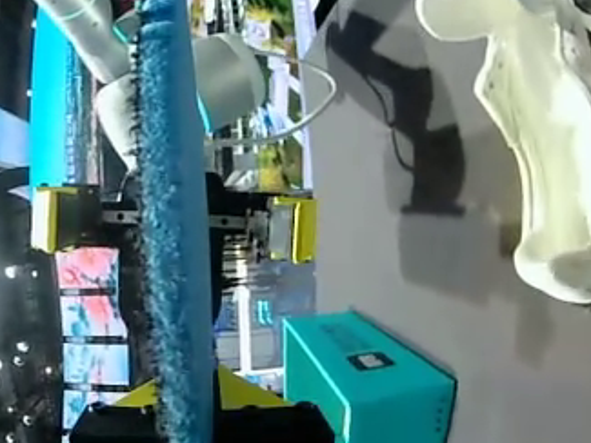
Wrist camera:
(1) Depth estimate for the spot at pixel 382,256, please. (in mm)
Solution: 613 millimeters.
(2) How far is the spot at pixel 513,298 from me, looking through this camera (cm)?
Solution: That's 32.1 centimeters.
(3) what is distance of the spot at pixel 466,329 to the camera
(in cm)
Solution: Depth: 39.5 centimeters.
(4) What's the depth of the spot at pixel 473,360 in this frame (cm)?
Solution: Maybe 37.6 centimeters.
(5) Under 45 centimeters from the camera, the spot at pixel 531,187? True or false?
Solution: true
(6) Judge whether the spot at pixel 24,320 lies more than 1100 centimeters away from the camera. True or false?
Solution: false
